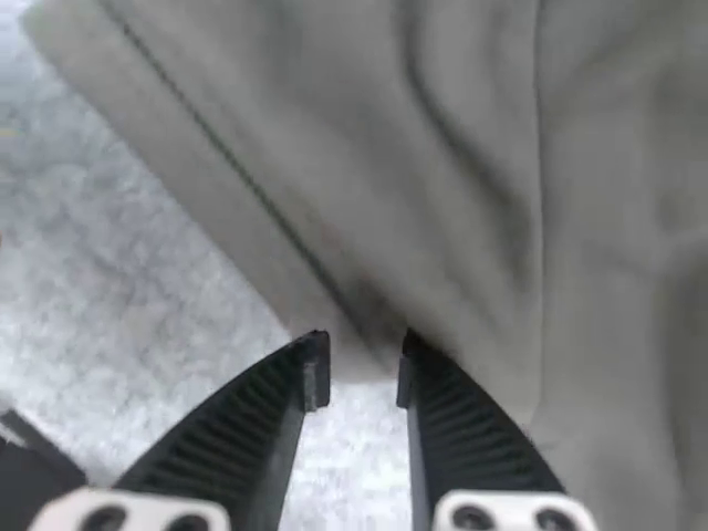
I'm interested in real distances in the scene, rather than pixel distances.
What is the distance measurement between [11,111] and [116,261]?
0.043m

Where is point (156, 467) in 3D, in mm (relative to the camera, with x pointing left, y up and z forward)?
(34, -33, 81)

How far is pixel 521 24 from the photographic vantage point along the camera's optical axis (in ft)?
0.304

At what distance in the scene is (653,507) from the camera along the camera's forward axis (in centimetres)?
16.5

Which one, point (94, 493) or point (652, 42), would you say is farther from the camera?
point (652, 42)

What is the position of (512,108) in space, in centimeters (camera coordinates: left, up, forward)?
(-3.0, 3.2, 10.1)

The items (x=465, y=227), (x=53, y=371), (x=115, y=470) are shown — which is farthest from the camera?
(x=115, y=470)

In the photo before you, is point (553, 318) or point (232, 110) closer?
point (232, 110)

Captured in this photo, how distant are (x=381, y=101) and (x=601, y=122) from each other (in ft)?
0.147

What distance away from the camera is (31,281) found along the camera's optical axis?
14.2cm

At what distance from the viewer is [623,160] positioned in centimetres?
10.4

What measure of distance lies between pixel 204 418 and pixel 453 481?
0.153 feet

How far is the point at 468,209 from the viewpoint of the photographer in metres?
0.114

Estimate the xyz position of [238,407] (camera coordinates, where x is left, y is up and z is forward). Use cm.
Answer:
(2.5, -2.8, 9.8)

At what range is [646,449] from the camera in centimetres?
15.1

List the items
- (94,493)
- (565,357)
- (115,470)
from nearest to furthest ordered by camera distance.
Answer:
(94,493) → (565,357) → (115,470)

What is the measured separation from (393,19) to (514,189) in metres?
0.044

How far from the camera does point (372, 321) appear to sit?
136mm

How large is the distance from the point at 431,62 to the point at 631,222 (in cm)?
5.7

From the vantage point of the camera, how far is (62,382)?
0.167 m

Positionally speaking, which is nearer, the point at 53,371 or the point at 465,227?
the point at 465,227

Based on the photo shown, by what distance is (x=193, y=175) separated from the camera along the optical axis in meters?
0.115
